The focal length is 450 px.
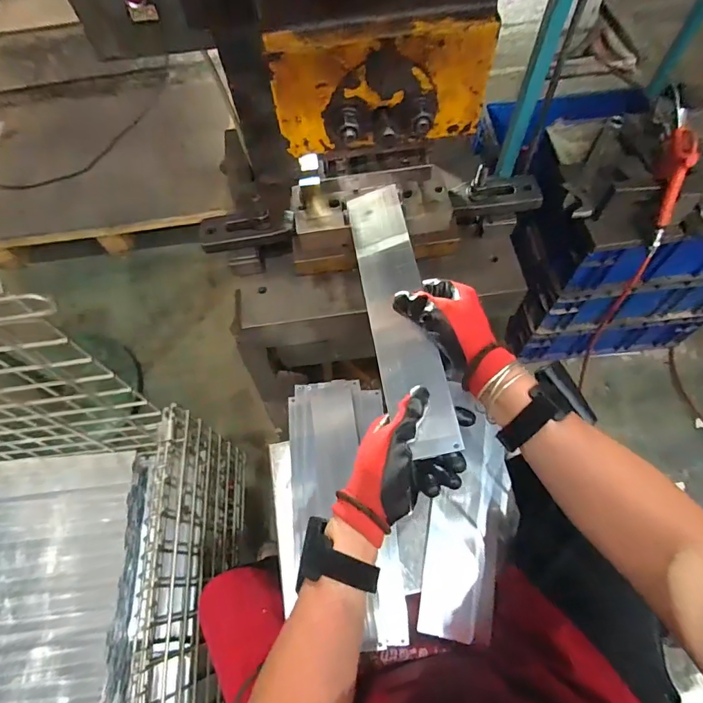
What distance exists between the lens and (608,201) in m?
0.773

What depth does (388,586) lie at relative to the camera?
21.44 inches

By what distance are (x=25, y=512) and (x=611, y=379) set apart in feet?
4.801

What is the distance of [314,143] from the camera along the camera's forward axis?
0.390 meters

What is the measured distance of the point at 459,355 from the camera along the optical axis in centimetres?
41.3

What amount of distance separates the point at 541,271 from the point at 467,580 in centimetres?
73.3

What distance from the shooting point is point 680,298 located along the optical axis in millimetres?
1075

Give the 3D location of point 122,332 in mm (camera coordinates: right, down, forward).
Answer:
(-711, -55, 1390)

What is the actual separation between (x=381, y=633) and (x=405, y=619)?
1.29 inches

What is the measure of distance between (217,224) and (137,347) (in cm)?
87.6

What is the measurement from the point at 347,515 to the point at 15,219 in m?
1.498

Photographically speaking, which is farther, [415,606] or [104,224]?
[104,224]

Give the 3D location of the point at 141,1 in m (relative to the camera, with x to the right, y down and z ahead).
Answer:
(-0.233, -0.387, 0.515)

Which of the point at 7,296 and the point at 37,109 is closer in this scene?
the point at 7,296

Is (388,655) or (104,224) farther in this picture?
(104,224)

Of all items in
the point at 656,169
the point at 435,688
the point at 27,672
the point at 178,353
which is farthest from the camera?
the point at 178,353

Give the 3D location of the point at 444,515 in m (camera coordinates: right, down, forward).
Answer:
(0.123, 0.219, 0.579)

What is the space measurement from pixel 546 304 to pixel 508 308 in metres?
0.522

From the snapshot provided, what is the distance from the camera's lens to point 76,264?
1.470 m

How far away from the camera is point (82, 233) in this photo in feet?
4.686

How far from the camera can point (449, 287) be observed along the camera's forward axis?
452mm

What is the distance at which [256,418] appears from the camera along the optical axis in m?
1.232

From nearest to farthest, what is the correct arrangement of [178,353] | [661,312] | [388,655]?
[388,655] < [661,312] < [178,353]
